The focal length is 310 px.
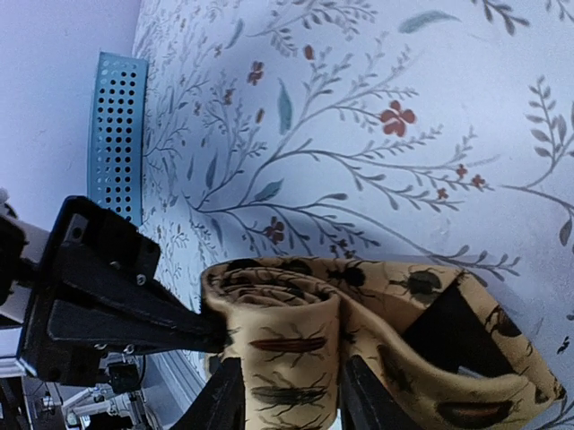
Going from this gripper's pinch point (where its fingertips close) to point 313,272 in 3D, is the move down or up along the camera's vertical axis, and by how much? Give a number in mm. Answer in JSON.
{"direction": "up", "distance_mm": 26}

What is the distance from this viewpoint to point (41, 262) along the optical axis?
120 mm

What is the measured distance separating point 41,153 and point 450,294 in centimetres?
78.2

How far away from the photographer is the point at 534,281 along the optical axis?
0.067m

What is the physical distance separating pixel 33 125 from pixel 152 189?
1.510 feet

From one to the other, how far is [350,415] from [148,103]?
0.451m

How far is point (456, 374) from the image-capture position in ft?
0.237

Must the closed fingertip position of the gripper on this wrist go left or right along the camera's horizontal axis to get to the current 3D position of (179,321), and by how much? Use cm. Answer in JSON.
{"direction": "left", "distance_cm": 4.5}

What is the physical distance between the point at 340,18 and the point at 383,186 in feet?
0.261

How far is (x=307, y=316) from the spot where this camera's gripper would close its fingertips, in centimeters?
1.9

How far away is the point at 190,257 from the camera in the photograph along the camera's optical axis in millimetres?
271

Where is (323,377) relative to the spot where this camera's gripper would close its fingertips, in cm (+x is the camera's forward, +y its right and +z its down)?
(0.6, 1.1, 0.7)

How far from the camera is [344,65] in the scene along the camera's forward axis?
119 millimetres

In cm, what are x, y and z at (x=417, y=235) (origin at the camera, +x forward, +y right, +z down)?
(9.9, 4.4, 0.8)

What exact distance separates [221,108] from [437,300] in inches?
7.34

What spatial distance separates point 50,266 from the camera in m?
0.121

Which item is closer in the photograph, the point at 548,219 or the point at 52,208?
the point at 548,219

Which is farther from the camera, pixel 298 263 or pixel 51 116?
pixel 51 116

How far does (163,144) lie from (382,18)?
0.292 m

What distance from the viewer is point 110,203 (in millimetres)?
400

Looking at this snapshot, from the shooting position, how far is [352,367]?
83 mm

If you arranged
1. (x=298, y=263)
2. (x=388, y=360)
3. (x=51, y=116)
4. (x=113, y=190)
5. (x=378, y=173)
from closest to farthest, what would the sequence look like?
1. (x=388, y=360)
2. (x=378, y=173)
3. (x=298, y=263)
4. (x=113, y=190)
5. (x=51, y=116)

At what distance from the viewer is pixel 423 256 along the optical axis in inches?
3.84

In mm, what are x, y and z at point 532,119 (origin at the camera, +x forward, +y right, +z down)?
(65, 69, -27)

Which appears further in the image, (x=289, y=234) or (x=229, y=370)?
(x=289, y=234)

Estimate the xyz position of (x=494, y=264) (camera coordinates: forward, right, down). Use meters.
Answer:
(0.077, 0.062, 0.016)

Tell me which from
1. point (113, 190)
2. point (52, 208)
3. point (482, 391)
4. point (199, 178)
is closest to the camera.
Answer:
point (482, 391)
